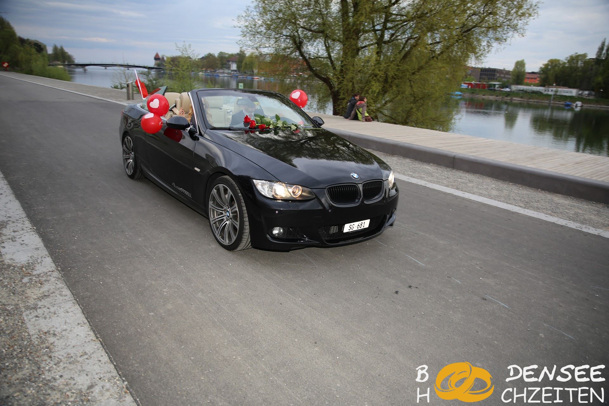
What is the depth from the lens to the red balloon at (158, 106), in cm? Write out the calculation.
Edge pixels: (146, 105), (169, 105)
True size across the view ~ 30.0 cm
Size in the image = 169 - 146 = 23 px
Focal length ~ 440 px
Distance = focal length * true size / size in the image = 440 * 30.0 / 23 = 573.9 cm
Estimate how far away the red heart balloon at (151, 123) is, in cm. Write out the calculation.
Edge pixels: (140, 123), (162, 123)
True size across the view ~ 27.9 cm
Size in the image = 162 - 140 = 22 px
Distance = focal length * true size / size in the image = 440 * 27.9 / 22 = 558.0 cm
